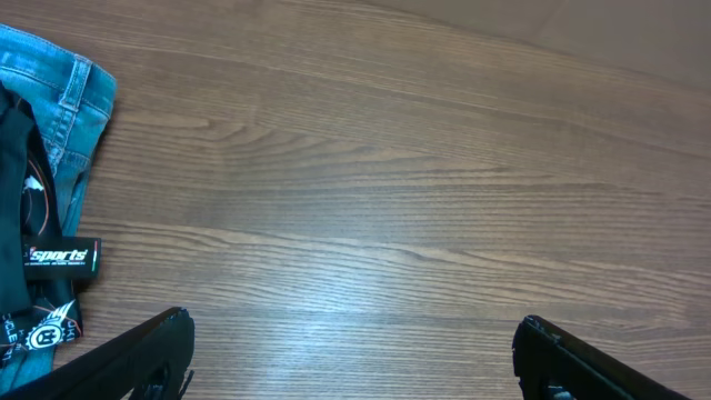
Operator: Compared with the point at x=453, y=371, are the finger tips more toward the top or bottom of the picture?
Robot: The finger tips are nearer the top of the picture than the point at x=453, y=371.
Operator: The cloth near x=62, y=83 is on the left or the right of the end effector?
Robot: Left for the cloth near x=62, y=83.
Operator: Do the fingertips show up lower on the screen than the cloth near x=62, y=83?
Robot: Yes.
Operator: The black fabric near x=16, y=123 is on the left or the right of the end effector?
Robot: Left for the black fabric near x=16, y=123.
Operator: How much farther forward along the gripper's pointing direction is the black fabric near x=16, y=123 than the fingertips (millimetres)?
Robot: Looks like 163 millimetres.
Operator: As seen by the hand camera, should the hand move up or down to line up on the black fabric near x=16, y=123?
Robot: Needs to go up.
